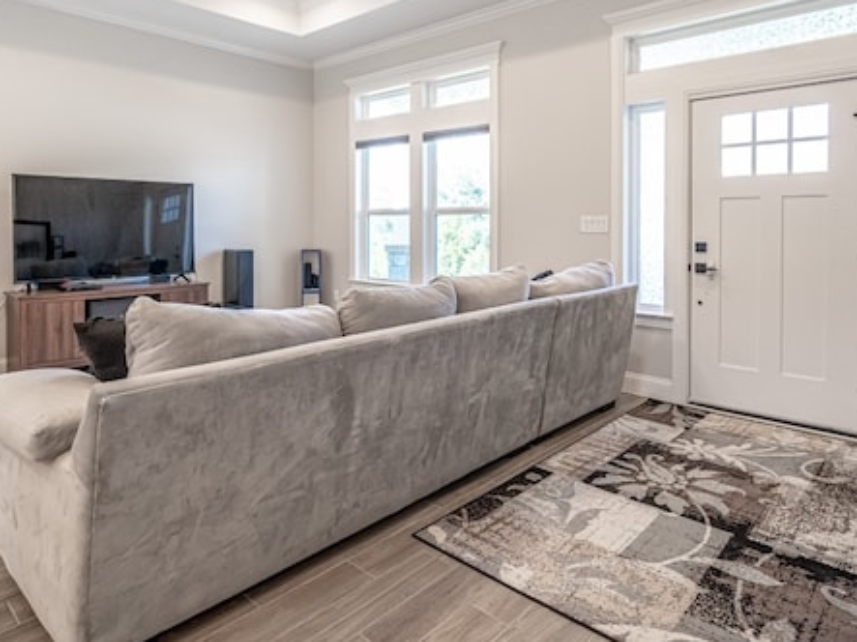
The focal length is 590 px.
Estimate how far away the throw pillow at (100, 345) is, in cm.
176.0
